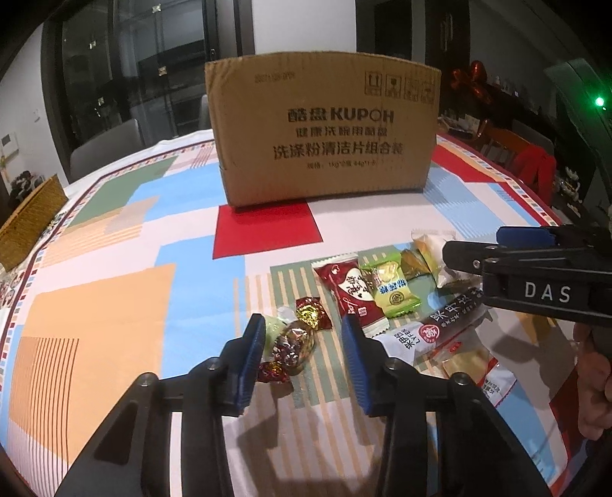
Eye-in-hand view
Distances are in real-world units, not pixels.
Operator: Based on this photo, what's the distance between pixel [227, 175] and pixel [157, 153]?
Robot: 439 millimeters
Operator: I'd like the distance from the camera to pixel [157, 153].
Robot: 466 millimeters
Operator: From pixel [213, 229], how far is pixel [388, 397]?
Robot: 207 millimeters
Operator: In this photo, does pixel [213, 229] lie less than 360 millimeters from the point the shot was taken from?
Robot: yep
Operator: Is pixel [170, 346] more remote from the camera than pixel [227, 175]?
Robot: nope
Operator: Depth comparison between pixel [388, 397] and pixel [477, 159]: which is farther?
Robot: pixel [477, 159]
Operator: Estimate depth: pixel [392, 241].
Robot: 196 millimeters
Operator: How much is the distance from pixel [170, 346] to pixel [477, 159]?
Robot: 597 millimeters
